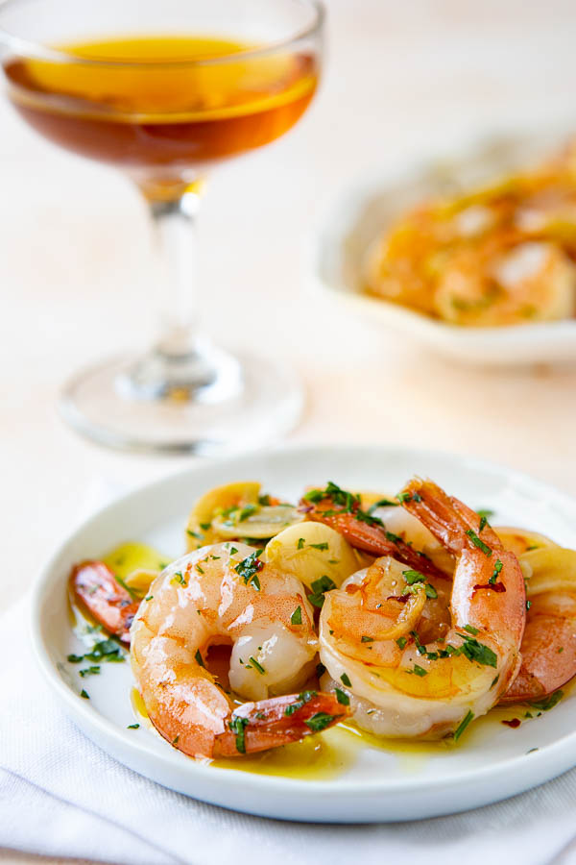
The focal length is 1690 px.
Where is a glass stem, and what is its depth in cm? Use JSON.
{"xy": [179, 311], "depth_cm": 48.9}
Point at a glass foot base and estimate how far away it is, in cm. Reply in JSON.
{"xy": [184, 409], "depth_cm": 48.0}
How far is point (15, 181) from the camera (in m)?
0.65
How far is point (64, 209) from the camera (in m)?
0.62
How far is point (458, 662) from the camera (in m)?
0.32
